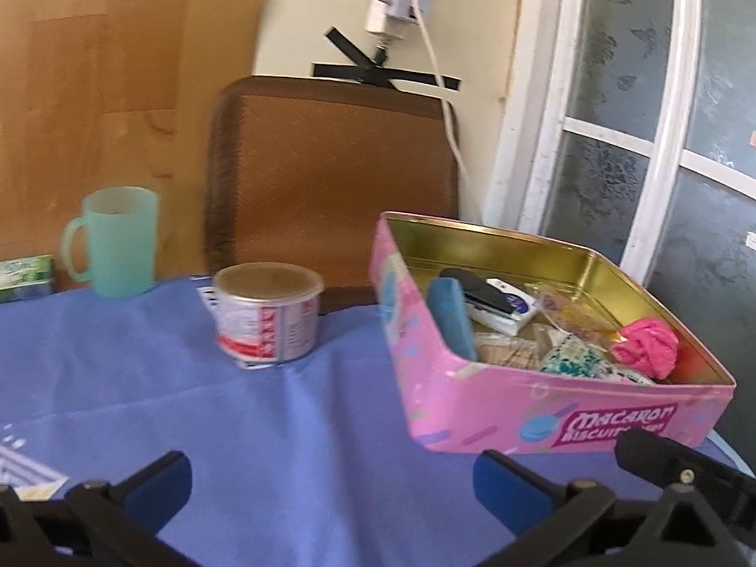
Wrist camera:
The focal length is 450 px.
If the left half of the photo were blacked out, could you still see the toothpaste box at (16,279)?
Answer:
No
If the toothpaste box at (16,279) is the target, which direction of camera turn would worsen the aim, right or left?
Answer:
Right
